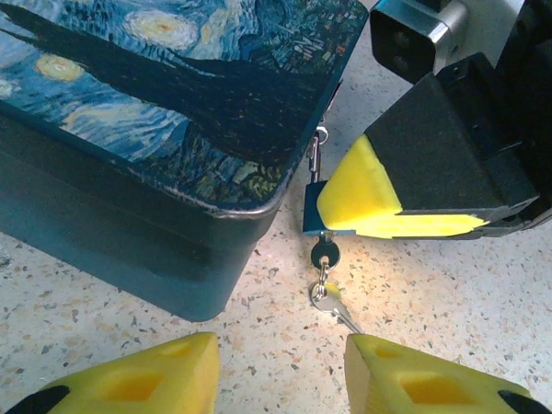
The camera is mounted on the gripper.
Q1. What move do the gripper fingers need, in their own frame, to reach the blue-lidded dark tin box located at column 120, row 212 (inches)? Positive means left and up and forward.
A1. [1.7, 1.2, 0.8]

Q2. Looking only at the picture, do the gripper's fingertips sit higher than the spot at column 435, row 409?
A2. yes

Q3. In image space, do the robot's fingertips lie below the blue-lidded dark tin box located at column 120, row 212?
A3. yes

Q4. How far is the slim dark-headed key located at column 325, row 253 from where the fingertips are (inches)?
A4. 3.0

